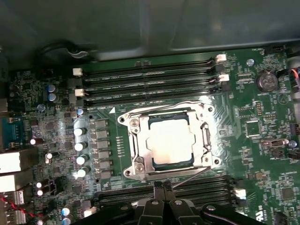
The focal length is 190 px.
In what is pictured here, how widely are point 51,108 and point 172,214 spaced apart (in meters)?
0.158

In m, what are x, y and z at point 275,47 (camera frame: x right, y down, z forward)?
(0.140, -0.075, 0.204)

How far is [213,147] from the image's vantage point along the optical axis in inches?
7.74

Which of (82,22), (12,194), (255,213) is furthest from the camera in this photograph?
(255,213)

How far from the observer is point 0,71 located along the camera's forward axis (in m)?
0.149

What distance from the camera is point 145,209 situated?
0.325 feet

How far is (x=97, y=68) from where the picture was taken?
7.64 inches

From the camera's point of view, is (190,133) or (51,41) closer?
(51,41)

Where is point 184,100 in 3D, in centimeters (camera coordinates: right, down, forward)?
(3.7, -1.5, 19.6)

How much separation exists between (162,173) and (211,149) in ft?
0.188

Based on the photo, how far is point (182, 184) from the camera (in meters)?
0.190

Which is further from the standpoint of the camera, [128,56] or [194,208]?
[128,56]

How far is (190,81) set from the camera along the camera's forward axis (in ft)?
0.645

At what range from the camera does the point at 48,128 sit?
190 mm

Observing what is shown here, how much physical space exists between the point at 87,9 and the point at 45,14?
2.7cm

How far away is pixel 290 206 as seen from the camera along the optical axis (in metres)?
0.198

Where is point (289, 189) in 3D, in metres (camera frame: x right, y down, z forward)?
(0.151, 0.081, 0.199)

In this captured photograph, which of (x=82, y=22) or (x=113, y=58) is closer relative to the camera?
(x=82, y=22)

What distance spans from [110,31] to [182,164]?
0.140 m

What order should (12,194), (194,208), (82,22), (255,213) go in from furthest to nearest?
(255,213), (12,194), (82,22), (194,208)

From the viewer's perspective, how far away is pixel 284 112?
7.98 inches

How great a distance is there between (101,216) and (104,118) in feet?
0.371

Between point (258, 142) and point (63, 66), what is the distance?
22.3 cm
